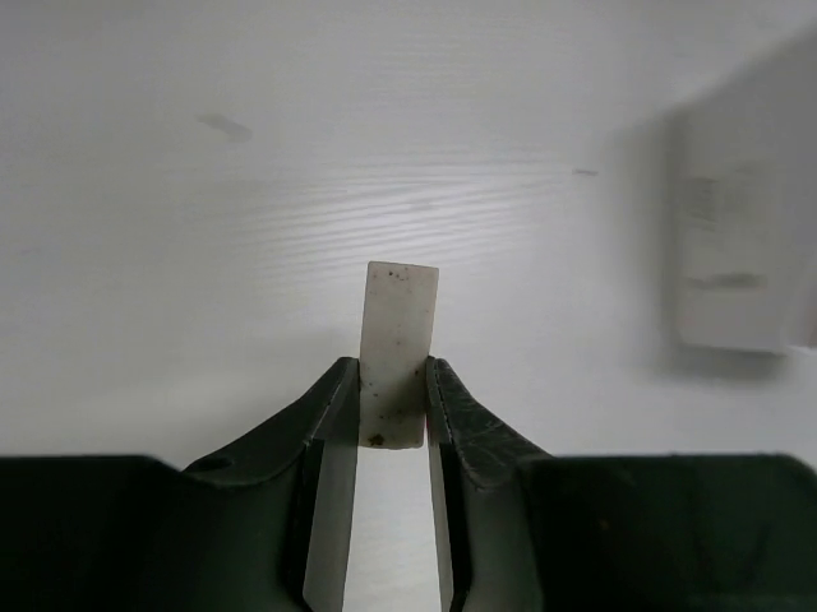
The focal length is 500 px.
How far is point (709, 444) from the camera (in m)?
0.291
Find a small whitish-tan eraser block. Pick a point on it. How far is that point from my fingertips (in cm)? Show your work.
Where the fingertips would meet: pixel (392, 367), depth ≈ 14.9 cm
Small whitish-tan eraser block: pixel (400, 319), depth ≈ 14.3 cm
Forward = object depth - fingertip depth = 14.3 - 14.9 = -0.6 cm
Right of the fingertips ≈ 0.2 cm
Down from the fingertips ≈ -1.4 cm
Distance = √(forward² + right² + down²) = √((-0.6)² + 0.2² + (-1.4)²) = 1.5 cm
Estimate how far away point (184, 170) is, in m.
0.223
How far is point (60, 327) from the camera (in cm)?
20.8
